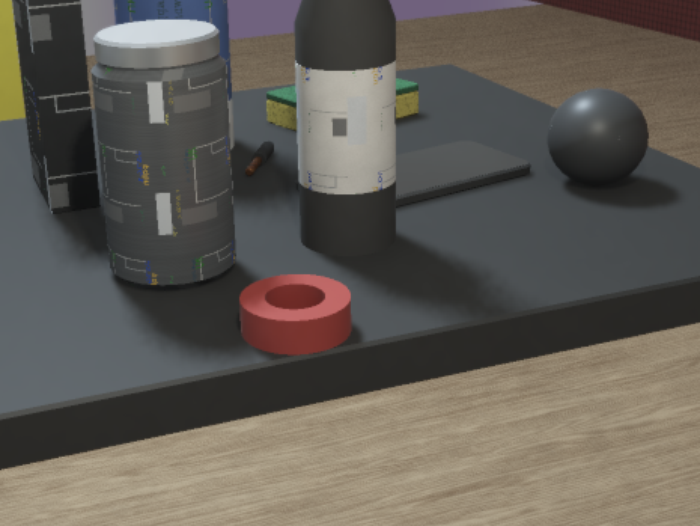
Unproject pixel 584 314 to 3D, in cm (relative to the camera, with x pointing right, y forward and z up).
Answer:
(12.8, 63.7, -2.8)

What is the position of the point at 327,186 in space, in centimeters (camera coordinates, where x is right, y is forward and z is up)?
(-1.4, 67.8, 4.6)

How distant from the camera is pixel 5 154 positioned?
0.899 meters

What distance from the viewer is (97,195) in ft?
2.544

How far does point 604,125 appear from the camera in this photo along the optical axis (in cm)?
76.5

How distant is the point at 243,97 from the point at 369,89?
41.5cm

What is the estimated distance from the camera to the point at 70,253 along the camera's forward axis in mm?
701

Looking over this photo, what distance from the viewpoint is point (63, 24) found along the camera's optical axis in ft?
2.377

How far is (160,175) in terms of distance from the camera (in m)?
0.615

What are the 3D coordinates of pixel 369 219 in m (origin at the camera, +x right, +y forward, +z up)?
(0.012, 0.688, 0.026)

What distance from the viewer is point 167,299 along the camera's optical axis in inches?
25.11

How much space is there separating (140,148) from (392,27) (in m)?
0.164

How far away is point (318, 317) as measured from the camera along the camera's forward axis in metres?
0.571

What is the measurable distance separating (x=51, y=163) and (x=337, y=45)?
232mm

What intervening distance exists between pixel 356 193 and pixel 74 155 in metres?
0.210

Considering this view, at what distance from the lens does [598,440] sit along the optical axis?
82.16 inches
